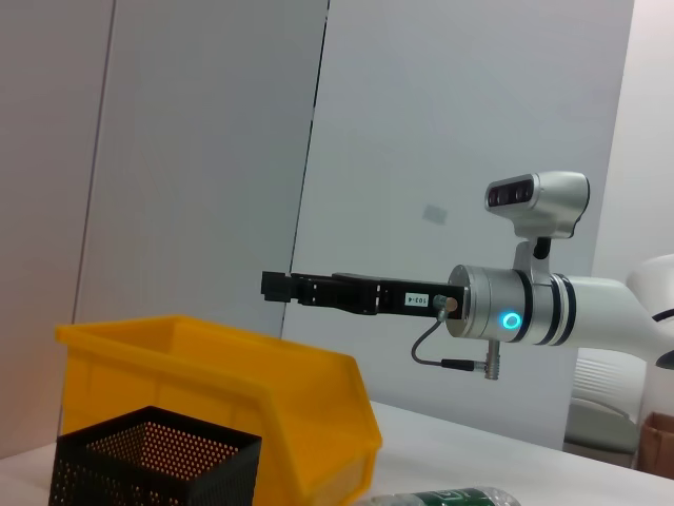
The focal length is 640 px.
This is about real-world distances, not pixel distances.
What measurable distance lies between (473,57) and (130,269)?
0.53 metres

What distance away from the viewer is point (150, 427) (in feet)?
1.16

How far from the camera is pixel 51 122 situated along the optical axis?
50.9cm

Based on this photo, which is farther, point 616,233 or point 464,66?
point 616,233

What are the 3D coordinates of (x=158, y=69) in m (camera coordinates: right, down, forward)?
(-0.163, -0.178, 0.613)

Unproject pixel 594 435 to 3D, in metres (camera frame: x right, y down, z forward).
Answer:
(0.955, 0.650, 2.341)

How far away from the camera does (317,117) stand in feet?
3.05

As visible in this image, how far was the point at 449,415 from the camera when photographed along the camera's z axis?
85.8 cm

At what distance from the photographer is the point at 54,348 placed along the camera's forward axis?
0.55 metres

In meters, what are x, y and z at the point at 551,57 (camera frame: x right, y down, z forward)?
(0.281, -0.252, 0.823)

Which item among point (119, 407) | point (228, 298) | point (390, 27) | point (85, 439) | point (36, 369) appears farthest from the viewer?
point (390, 27)

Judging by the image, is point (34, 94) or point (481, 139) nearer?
point (34, 94)

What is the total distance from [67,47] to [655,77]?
2295 mm

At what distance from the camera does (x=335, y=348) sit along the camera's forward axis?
0.91 meters

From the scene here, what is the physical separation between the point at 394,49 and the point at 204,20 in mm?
315

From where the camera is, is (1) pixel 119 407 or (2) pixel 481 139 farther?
(2) pixel 481 139

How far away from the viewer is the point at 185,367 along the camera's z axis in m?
0.42

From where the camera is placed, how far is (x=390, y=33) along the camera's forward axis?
0.89m

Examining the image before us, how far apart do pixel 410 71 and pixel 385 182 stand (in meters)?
0.15

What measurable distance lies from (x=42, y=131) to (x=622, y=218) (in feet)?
7.70

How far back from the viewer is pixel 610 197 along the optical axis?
2.46m

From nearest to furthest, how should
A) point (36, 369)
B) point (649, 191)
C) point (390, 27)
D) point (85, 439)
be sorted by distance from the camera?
point (85, 439) → point (36, 369) → point (390, 27) → point (649, 191)

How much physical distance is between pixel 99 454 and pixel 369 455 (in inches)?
10.17
